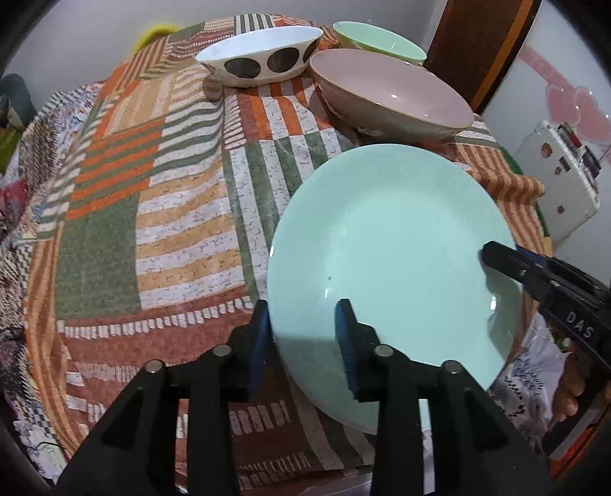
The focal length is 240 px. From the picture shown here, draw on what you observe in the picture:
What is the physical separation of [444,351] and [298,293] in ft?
0.328

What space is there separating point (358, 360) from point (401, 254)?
84 mm

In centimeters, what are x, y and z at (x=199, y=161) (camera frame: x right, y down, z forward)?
(-8.8, -7.1, 17.0)

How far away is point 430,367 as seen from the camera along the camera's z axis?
0.067 metres

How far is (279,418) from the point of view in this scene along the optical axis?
0.108 m

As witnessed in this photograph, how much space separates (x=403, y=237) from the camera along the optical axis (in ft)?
0.465

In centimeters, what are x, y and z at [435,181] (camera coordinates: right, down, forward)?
(9.2, -4.7, 14.6)

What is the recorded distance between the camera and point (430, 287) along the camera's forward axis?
0.134 meters

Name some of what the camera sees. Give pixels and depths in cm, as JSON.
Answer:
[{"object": "spotted bowl", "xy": [260, 53], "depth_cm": 15.0}, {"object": "green plate", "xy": [393, 267], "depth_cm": 13.6}]

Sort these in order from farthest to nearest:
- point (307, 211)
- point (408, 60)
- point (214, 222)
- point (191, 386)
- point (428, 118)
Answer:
1. point (408, 60)
2. point (428, 118)
3. point (214, 222)
4. point (307, 211)
5. point (191, 386)

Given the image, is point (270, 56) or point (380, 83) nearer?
point (270, 56)

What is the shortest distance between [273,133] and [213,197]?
0.066 m

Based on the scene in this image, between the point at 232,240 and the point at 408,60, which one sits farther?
the point at 408,60

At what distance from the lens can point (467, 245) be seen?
14.2 cm

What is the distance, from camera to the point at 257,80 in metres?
0.186

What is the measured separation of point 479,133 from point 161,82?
1.441ft

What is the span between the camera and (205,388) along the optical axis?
0.057 metres

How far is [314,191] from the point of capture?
0.129 meters
